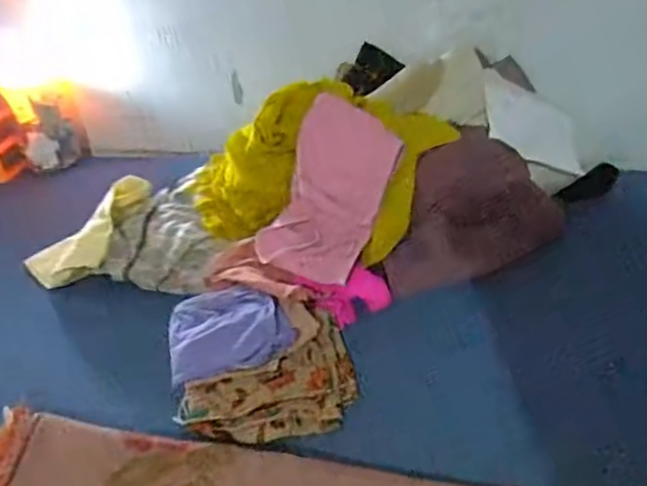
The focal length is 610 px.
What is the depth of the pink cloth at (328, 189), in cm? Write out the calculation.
Endpoints: (365, 111), (297, 276)
Real size ≈ 20.7 cm
Size in the image = √((365 − 297)² + (276 − 111)²) = 178 px
Distance from the camera = focal length × real size ÷ size in the image = 610 × 20.7 ÷ 178 = 70.9 cm
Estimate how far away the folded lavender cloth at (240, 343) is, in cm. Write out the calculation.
Endpoints: (170, 366), (296, 332)
Real size ≈ 14.1 cm
Size in the image = √((296 − 170)² + (366 − 332)²) = 131 px
Distance from the camera = focal length × real size ÷ size in the image = 610 × 14.1 ÷ 131 = 65.7 cm
